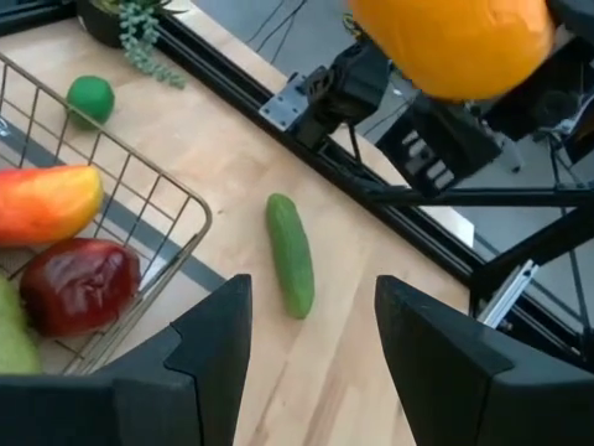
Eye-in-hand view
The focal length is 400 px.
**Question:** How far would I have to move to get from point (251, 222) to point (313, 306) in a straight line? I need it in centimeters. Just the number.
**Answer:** 12.7

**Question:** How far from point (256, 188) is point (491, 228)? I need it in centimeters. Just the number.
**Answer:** 251.6

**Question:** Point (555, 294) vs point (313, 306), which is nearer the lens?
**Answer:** point (313, 306)

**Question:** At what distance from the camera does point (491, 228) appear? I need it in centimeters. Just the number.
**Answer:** 267.5

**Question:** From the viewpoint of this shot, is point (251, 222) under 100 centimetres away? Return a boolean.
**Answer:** true

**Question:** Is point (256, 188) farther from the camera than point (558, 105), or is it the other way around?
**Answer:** point (256, 188)

